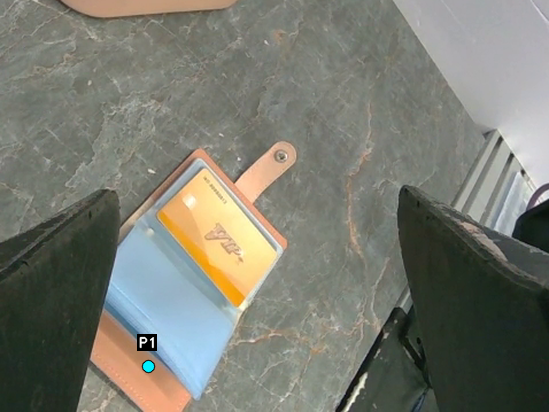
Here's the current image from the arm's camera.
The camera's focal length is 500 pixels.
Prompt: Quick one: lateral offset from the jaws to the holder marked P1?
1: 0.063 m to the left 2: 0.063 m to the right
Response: 1: 0.063 m to the left

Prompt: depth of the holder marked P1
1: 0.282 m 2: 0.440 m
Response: 1: 0.282 m

